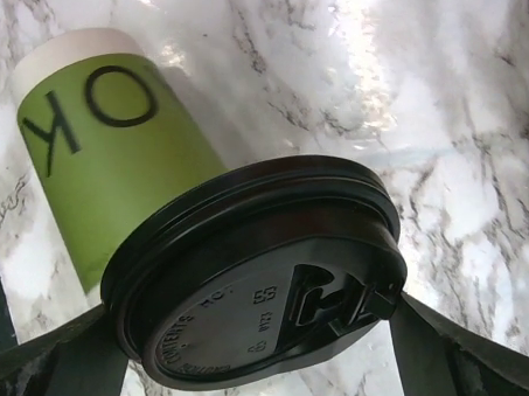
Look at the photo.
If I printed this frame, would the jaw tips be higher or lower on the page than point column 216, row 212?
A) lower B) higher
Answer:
A
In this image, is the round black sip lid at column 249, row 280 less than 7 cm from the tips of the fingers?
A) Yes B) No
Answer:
A
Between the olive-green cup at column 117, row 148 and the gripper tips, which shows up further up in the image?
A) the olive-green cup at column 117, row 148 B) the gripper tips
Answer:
A
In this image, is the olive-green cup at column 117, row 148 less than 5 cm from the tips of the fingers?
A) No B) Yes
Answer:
A
